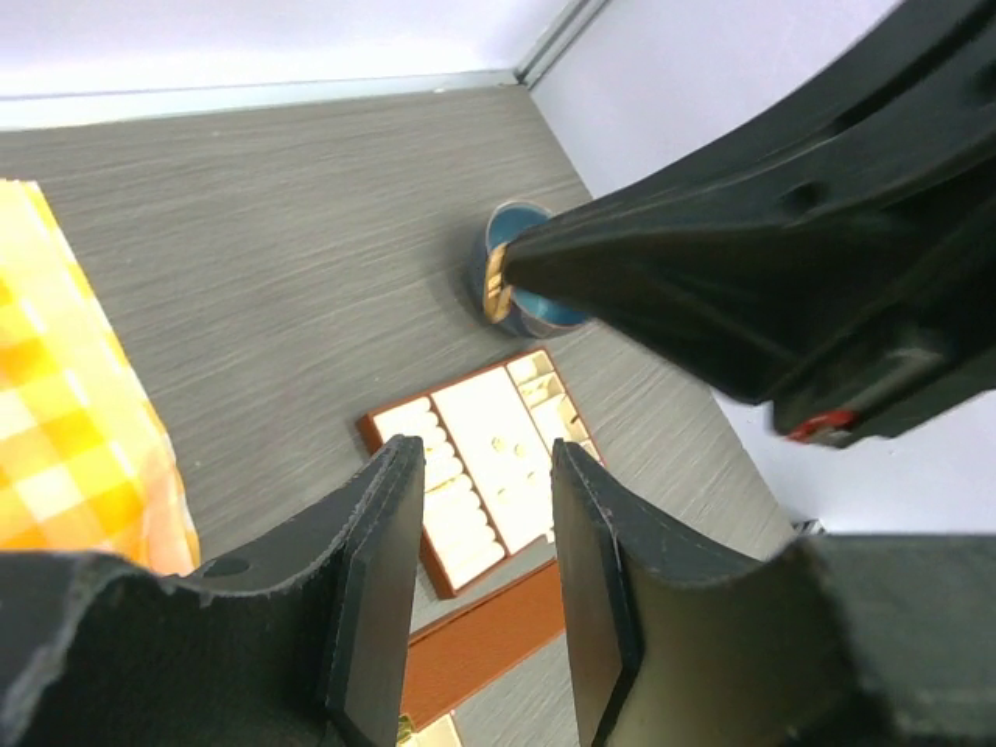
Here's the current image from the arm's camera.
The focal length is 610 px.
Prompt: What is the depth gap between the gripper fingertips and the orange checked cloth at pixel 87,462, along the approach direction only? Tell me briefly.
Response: It's 11.5 cm.

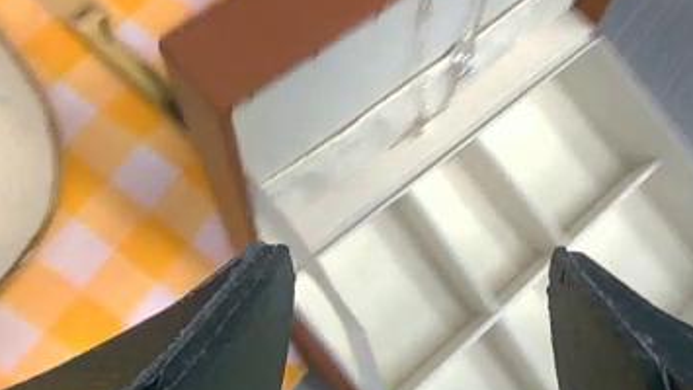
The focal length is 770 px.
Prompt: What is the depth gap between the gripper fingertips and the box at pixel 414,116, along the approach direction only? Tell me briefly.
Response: It's 17.3 cm.

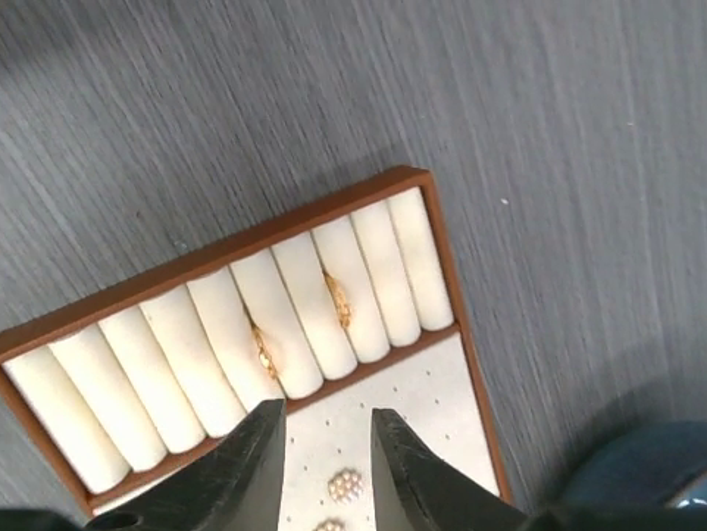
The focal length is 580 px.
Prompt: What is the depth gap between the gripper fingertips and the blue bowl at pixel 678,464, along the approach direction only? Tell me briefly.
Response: It's 3.7 cm.

